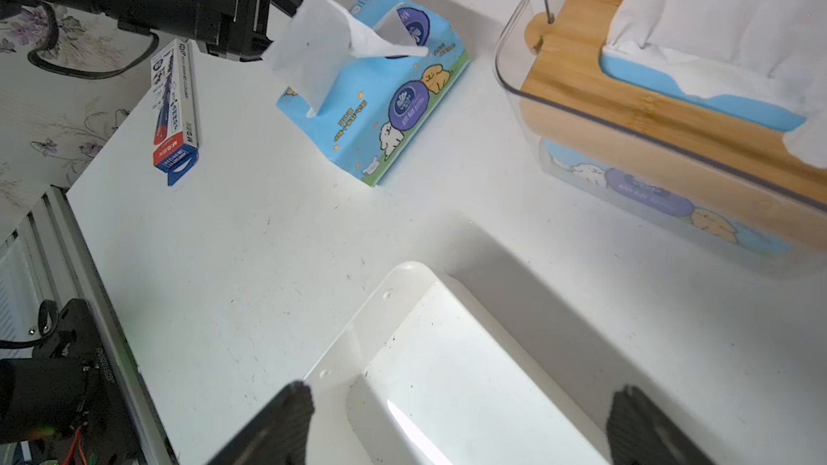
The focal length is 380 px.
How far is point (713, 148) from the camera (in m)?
0.182
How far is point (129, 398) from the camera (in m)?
0.351
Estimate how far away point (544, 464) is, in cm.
22.6
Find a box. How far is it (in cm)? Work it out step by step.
Position in the image: (386, 94)
Endpoints: (320, 150), (430, 11)
Apparent size = √((430 - 320)² + (150 - 11)²) = 177 px
True size ≈ 13.1 cm
Distance from the camera = focal length · true size / apparent size = 380 · 13.1 / 177 = 28.1 cm
